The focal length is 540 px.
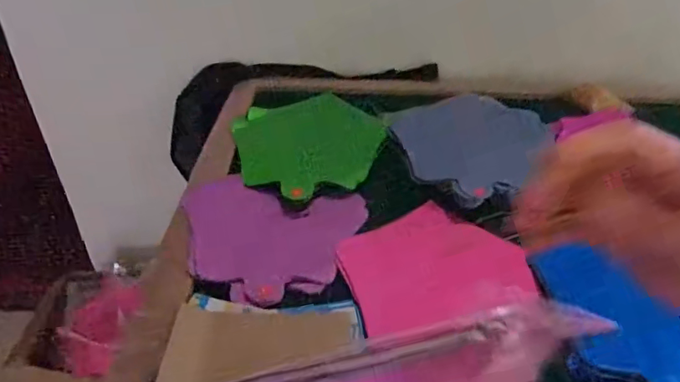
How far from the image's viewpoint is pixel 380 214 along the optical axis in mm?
720

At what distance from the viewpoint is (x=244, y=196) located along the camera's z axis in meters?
0.73

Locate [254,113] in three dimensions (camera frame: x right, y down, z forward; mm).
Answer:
(-146, -132, 906)

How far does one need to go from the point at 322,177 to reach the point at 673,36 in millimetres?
1611

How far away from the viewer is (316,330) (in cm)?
55.7

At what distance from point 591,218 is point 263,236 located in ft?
1.52

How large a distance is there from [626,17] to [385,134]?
1488 millimetres

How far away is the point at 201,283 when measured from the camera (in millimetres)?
608

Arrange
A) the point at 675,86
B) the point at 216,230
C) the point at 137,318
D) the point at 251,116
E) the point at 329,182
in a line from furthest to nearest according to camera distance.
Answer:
the point at 675,86, the point at 251,116, the point at 329,182, the point at 216,230, the point at 137,318

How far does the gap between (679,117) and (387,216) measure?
0.55 metres

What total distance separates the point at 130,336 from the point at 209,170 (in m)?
0.32

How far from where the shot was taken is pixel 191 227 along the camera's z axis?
0.68 m

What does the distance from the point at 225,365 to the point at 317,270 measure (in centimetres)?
17.1

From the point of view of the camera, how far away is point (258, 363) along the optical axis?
0.52 metres

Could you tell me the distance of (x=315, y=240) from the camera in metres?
0.67

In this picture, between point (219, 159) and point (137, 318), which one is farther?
point (219, 159)

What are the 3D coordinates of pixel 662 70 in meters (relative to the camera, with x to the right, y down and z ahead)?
(1.079, -0.404, 1.843)

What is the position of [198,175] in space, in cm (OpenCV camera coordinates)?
(-20.9, -2.3, 78.1)

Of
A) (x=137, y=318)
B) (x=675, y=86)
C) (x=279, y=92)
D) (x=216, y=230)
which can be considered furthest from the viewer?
(x=675, y=86)

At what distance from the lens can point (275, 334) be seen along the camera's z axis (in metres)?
0.55

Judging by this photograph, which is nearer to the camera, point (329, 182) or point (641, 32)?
point (329, 182)

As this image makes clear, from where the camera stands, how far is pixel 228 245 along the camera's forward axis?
0.66 metres
